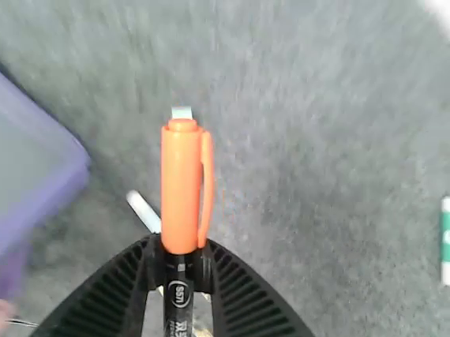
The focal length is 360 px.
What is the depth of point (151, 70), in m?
0.294
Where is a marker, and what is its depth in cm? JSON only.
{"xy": [185, 145], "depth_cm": 10.8}
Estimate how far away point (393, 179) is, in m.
0.339
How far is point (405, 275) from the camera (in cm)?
33.9
